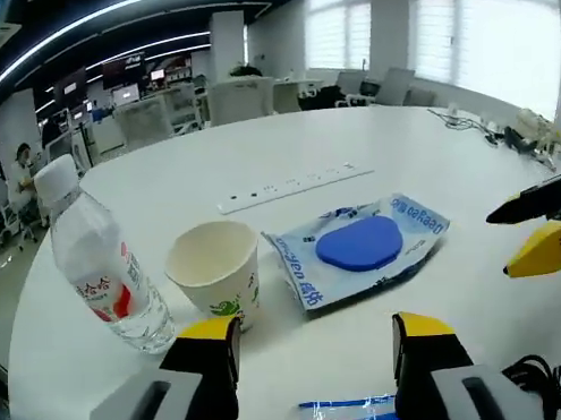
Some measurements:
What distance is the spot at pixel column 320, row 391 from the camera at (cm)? 14.3
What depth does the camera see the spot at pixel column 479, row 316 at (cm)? 16.1
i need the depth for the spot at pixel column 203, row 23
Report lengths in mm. 4440
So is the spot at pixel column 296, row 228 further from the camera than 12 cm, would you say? yes
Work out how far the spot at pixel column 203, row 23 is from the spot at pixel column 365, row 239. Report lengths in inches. 261.7
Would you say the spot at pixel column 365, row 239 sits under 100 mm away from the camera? no
